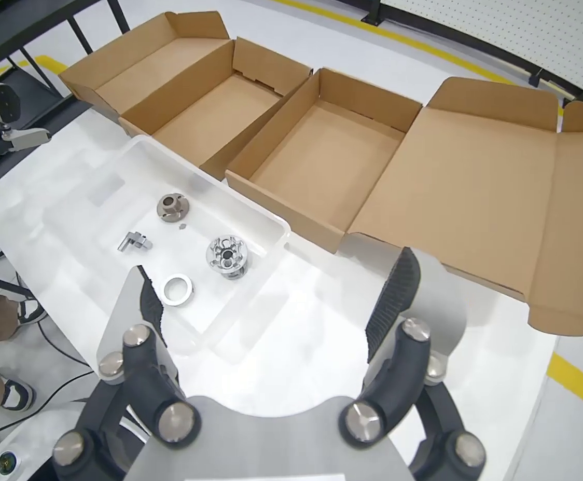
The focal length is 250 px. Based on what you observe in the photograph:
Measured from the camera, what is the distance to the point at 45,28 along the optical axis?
485 millimetres

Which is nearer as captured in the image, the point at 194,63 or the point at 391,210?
the point at 391,210

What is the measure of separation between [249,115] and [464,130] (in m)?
0.394

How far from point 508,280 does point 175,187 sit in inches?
19.66

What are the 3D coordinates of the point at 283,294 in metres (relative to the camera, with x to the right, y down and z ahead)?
(-0.012, 0.082, 0.370)

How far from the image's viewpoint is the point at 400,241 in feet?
1.038

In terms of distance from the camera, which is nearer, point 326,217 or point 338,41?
point 326,217

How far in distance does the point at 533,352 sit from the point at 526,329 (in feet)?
0.100

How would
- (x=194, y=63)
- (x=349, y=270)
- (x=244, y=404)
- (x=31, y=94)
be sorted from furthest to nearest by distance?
(x=31, y=94), (x=194, y=63), (x=349, y=270), (x=244, y=404)

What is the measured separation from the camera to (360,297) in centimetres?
36.6

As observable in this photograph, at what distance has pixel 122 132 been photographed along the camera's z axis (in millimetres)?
500

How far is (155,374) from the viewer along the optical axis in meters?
0.069

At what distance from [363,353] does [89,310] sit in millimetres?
403

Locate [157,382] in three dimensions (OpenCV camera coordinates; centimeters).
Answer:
(-3.7, 3.9, 6.7)

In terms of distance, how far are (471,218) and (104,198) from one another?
55.2cm

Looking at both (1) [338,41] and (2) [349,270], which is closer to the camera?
(2) [349,270]

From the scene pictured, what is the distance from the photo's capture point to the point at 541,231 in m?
0.279

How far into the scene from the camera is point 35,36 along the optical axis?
0.479 meters

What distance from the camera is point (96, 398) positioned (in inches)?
2.82

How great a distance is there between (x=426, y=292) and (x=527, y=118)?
46.6 cm

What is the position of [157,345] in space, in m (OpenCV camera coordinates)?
(-0.043, 0.034, 0.078)

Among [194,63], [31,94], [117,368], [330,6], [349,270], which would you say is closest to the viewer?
[117,368]

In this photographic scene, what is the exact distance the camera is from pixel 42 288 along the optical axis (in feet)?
1.219
